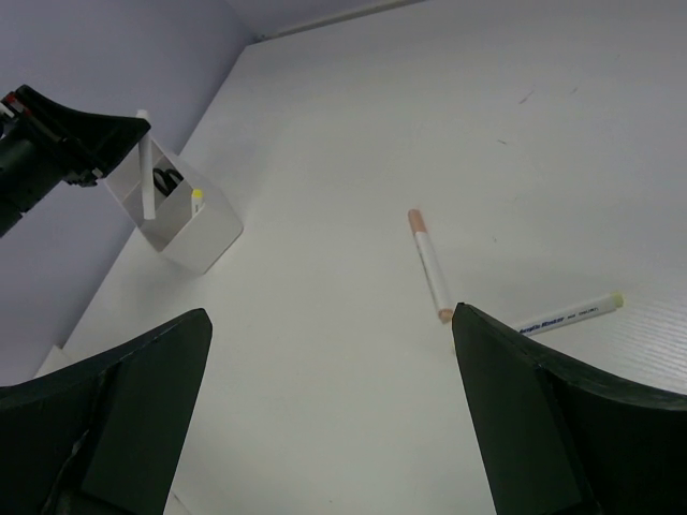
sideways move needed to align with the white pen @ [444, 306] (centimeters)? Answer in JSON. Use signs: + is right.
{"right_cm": 8.9}

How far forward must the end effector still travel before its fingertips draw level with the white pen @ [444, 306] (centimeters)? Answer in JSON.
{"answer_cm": 11.8}

